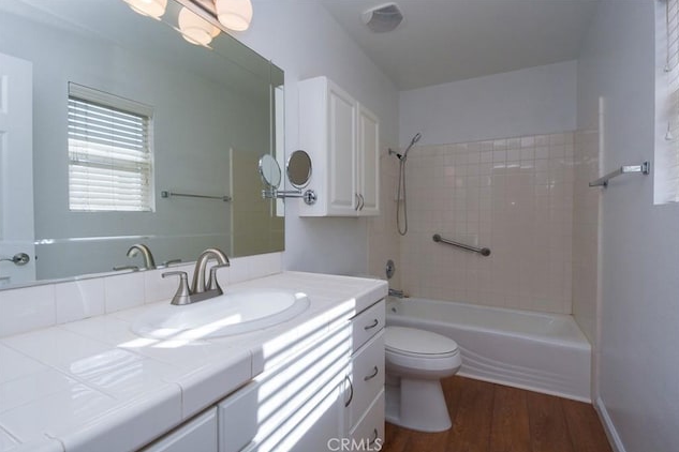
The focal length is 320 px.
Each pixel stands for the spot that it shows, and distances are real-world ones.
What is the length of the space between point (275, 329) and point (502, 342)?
194 centimetres

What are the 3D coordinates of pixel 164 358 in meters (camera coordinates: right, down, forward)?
(-0.35, 0.26, 0.63)

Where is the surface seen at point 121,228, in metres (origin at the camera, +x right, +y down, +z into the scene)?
(-0.67, 0.01, 0.97)

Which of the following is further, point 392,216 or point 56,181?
point 392,216

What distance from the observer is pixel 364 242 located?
2.49 meters

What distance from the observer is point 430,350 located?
1.70m

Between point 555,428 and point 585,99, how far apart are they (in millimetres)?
2178

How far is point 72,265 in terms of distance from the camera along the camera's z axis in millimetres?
852

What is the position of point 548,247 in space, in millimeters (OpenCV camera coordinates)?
(1750, 183, 2635)

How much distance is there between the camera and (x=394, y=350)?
173 cm

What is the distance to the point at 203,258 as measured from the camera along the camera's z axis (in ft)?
3.49

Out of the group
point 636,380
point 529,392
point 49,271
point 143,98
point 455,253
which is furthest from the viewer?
point 455,253

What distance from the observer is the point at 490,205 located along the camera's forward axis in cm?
284

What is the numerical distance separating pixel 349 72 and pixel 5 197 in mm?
2022

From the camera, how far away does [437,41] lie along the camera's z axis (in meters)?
2.28

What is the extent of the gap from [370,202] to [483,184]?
136 centimetres

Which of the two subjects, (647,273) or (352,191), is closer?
(647,273)

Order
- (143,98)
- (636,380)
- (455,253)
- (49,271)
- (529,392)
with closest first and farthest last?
(49,271) < (143,98) < (636,380) < (529,392) < (455,253)

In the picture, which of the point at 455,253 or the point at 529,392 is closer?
the point at 529,392

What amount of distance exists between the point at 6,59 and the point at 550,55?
3123mm

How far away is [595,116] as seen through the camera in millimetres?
1944

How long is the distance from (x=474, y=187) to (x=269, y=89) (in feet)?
6.94

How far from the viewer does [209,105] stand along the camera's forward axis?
127 centimetres
